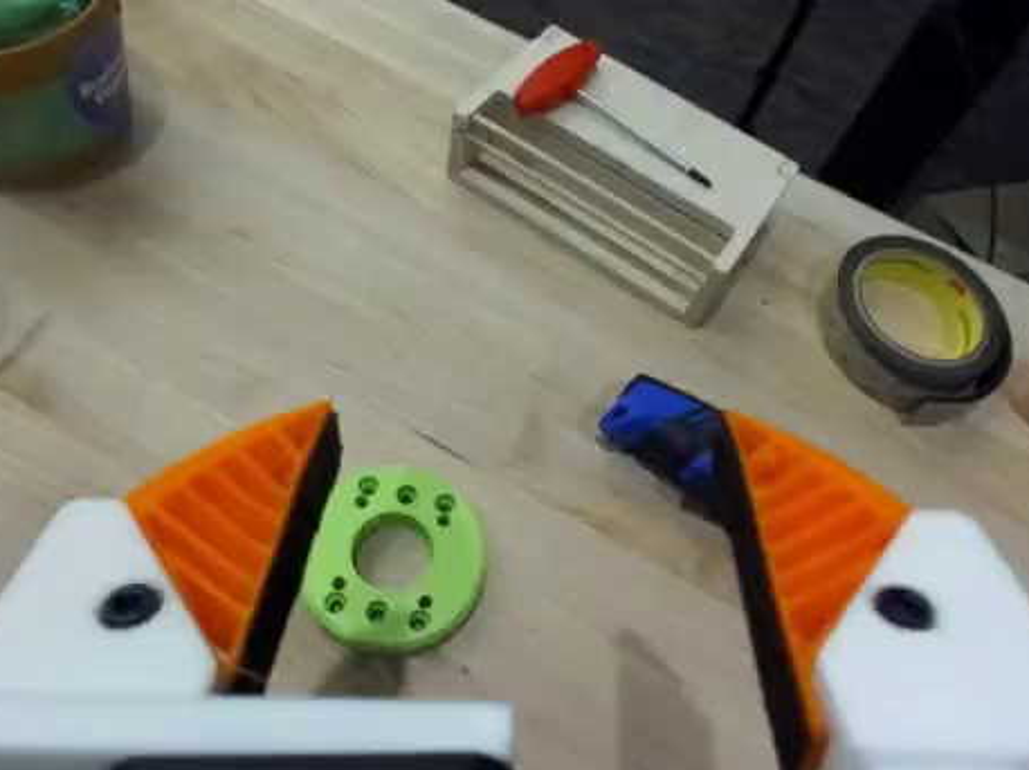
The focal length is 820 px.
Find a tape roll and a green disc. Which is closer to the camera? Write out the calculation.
Tape roll: pixel (924, 360), depth ≈ 47.2 cm
Green disc: pixel (389, 620), depth ≈ 36.5 cm
Depths: 36.5 < 47.2
Closer: green disc
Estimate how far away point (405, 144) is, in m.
0.530
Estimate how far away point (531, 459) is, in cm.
43.4
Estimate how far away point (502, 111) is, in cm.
49.6
